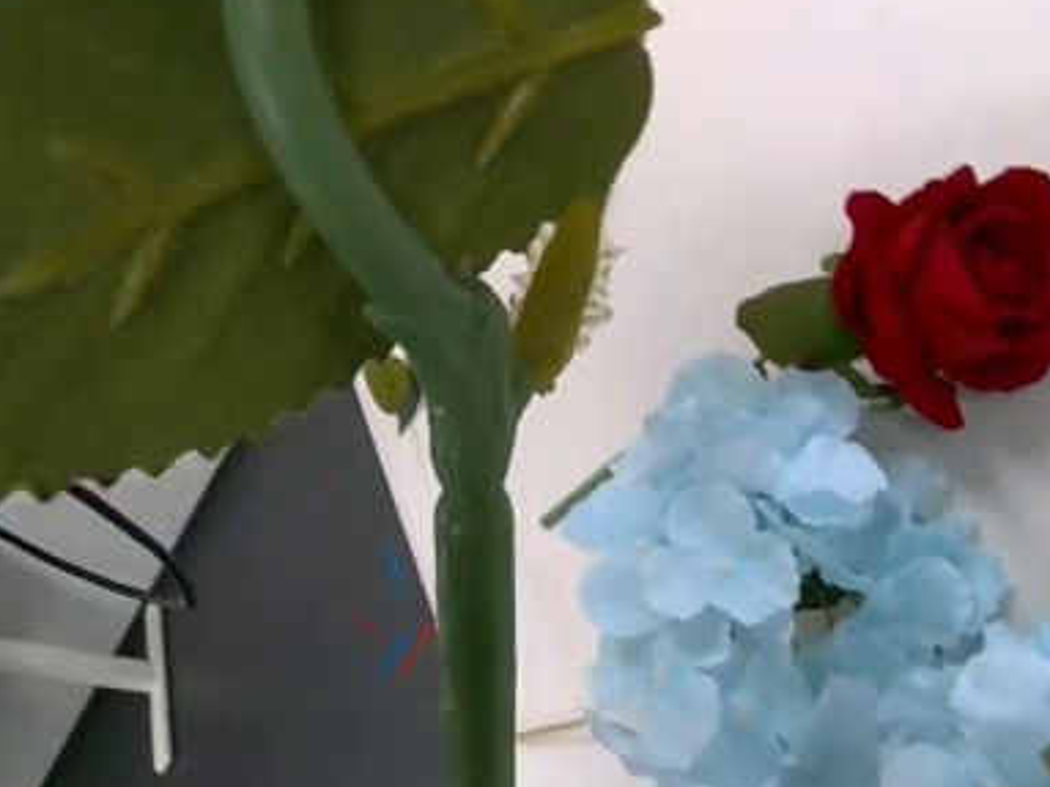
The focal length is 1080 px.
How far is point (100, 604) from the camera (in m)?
3.146
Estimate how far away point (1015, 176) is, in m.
0.353
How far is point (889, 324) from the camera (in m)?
0.357
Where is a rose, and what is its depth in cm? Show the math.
Pixel: (1002, 283)
Edges: (919, 193), (1011, 387)
Size in pixels = √((1011 − 919)² + (387 − 193)²) = 215 px
Real size ≈ 7.3 cm
Distance = focal length × real size ÷ size in pixels = 1080 × 7.3 ÷ 215 = 36.7 cm
